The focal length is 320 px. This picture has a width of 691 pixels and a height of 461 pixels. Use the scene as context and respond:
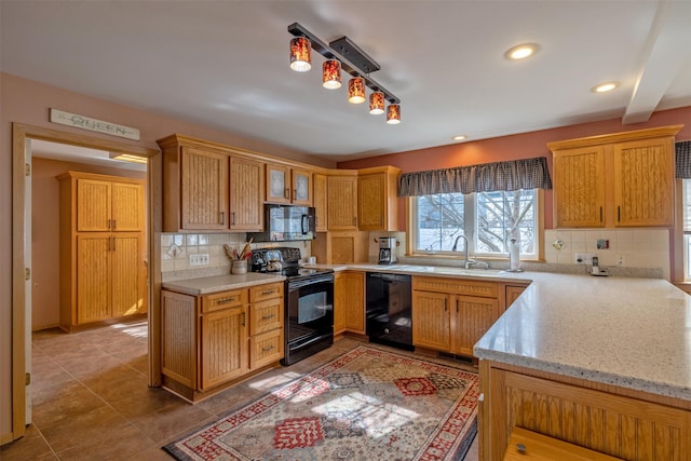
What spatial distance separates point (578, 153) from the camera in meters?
2.87

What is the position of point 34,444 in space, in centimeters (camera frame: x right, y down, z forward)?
(-198, 136, 205)

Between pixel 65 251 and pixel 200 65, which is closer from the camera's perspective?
pixel 200 65

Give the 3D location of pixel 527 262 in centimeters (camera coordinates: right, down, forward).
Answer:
(192, 34, 342)

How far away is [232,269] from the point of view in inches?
132

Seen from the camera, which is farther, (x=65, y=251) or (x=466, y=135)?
(x=65, y=251)

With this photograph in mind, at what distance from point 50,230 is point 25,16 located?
3899mm

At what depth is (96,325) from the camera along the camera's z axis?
451 centimetres

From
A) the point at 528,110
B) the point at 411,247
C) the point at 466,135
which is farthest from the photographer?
the point at 411,247

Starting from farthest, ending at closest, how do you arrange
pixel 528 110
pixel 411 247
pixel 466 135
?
pixel 411 247 → pixel 466 135 → pixel 528 110

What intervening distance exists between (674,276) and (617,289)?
1.02 m

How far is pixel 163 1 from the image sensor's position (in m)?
1.49

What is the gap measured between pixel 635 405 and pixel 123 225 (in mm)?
5604

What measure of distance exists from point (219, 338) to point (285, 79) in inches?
81.7

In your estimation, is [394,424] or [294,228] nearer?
[394,424]

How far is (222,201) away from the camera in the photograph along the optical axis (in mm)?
3045

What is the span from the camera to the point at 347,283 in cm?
405

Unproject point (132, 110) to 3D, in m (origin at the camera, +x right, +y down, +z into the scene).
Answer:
(-1.78, -1.00, 2.70)

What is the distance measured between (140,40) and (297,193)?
7.29 feet

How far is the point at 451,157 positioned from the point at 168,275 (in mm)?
3328

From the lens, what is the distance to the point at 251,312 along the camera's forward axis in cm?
290

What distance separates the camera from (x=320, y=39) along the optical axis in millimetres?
1742

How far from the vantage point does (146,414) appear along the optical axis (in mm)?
2400
